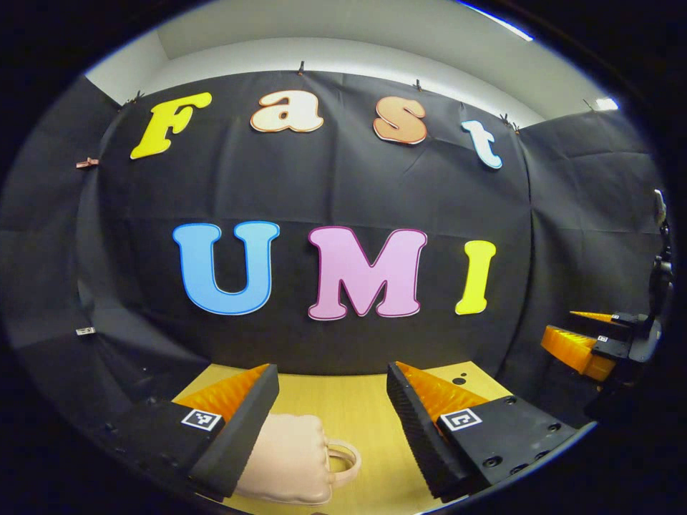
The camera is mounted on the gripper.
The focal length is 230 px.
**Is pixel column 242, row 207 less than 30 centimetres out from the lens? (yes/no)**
no

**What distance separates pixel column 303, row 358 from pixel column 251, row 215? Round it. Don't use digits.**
fifty-eight centimetres

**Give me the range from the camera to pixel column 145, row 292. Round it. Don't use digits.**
sixty-four centimetres

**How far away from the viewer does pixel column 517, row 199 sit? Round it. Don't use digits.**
seventy-two centimetres

